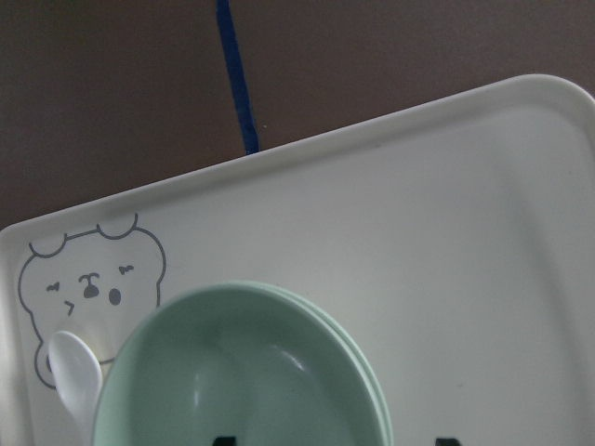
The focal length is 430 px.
Question: If I drew a straight line from pixel (398, 203) to pixel (425, 289), how long would it be (inches)?
Answer: 2 inches

Question: What distance is pixel (425, 289) from the camera at?
A. 38 inches B. 9 inches C. 18 inches D. 4 inches
Answer: B.

Question: Is pixel (122, 14) nearer the camera than pixel (398, 203) is?
A. Yes B. No
Answer: B.

Question: Not the pixel distance, the real one: how far is pixel (146, 232) from pixel (122, 14)?
A. 22 inches B. 11 inches C. 6 inches
Answer: C.

Question: what depth is pixel (421, 186) at
A. 5 inches B. 9 inches
Answer: B.

Question: please estimate depth for pixel (155, 86)
A. 11 inches B. 33 inches C. 19 inches
Answer: A.

